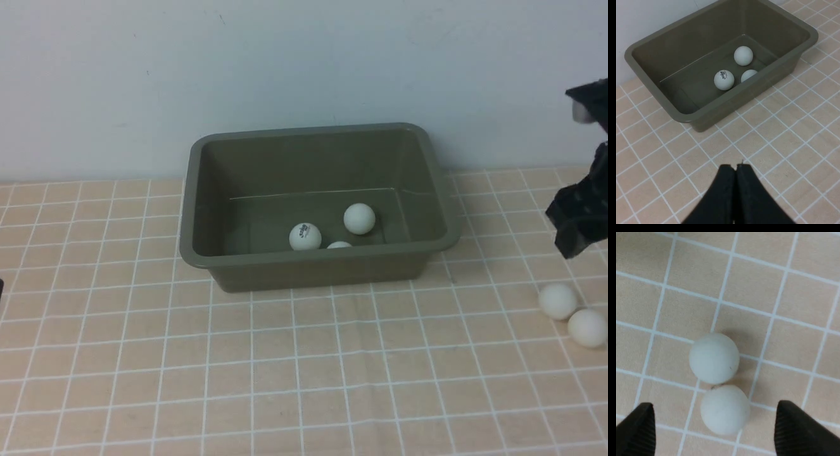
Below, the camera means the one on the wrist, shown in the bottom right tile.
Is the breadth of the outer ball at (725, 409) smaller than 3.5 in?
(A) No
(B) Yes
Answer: B
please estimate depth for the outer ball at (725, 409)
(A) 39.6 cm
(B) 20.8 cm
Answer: B
